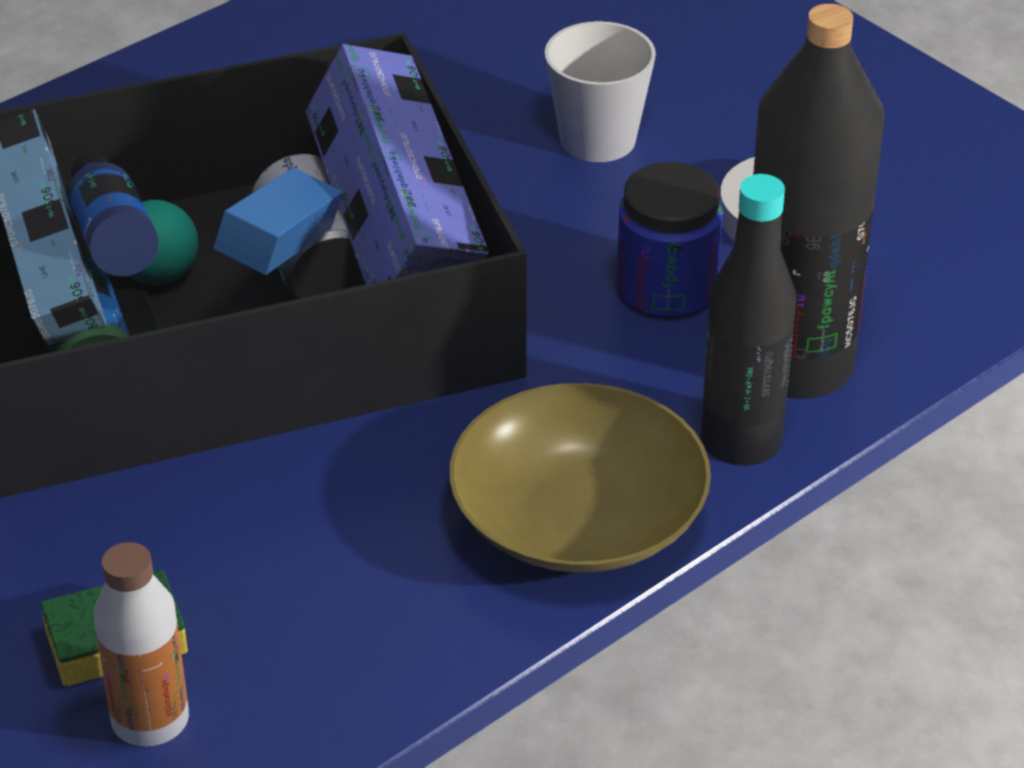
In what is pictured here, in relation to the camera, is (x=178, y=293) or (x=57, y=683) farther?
(x=178, y=293)

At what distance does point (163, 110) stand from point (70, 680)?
1.735 ft

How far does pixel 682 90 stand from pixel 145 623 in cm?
82.3

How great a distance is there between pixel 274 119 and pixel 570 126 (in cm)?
24.5

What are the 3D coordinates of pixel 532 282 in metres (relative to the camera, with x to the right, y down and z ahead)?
(0.016, -0.080, 1.967)

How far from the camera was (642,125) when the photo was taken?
6.964 ft

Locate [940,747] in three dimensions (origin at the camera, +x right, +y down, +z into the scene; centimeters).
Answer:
(44.4, 37.7, 258.5)

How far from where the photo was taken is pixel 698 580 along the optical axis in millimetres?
1756

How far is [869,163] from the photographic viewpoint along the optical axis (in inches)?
68.39

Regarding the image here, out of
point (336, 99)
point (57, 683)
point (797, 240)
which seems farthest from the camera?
point (336, 99)

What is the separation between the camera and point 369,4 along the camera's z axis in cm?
226.0

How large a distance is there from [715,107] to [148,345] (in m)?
0.623

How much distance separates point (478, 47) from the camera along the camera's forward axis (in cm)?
220.9

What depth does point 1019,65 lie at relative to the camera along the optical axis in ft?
11.478

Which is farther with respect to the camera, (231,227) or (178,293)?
(178,293)

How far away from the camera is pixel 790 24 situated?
2.236m

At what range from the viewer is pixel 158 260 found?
1918 mm
